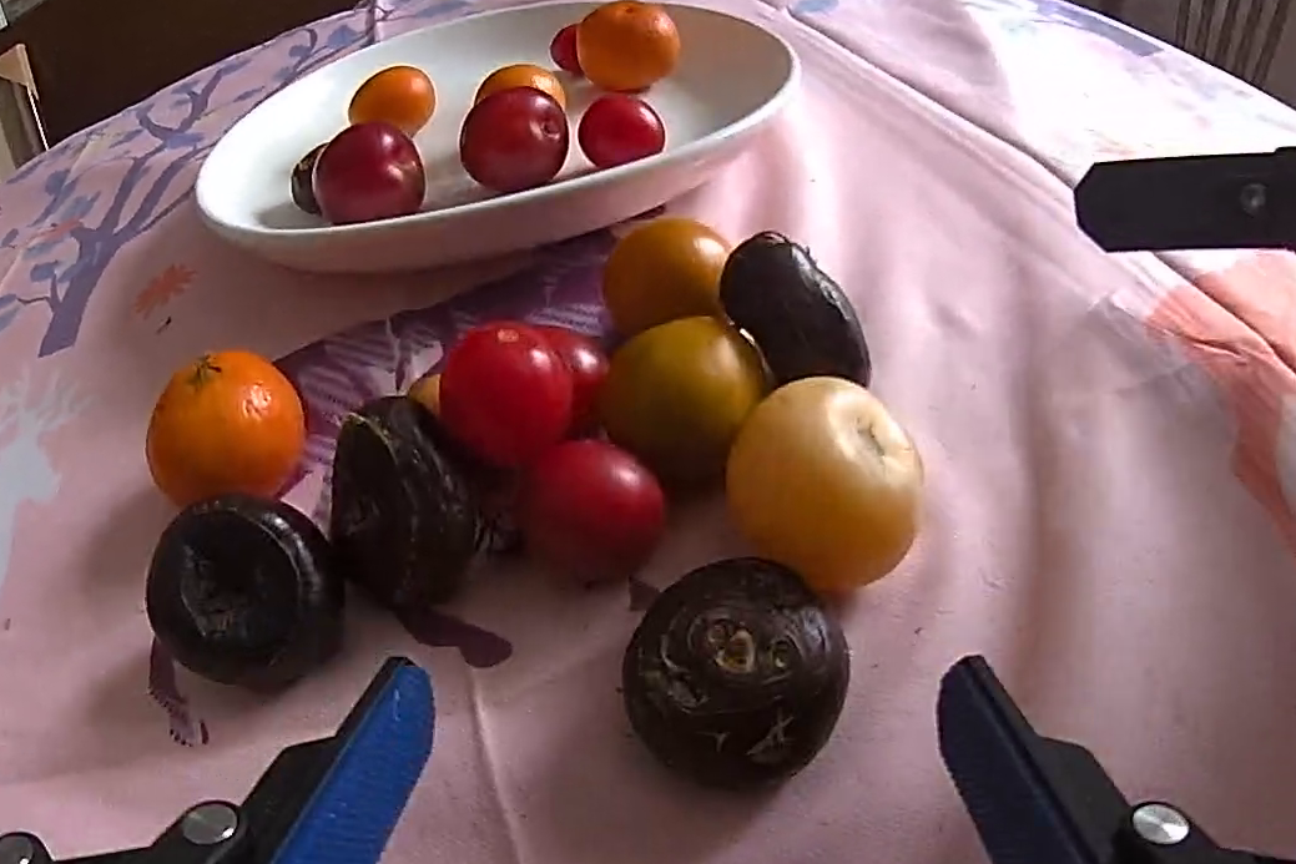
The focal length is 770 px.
Would the claim 'the orange mandarin at 225,427 sits to the left of the dark round fruit at 736,670 from the camera's view' be accurate?
Options: no | yes
Answer:
yes
A gripper sweeps horizontally across the image from the left edge to the right edge. Which does it pass first, the orange mandarin at 225,427 or the dark round fruit at 736,670?
Options: the dark round fruit | the orange mandarin
Answer:
the orange mandarin
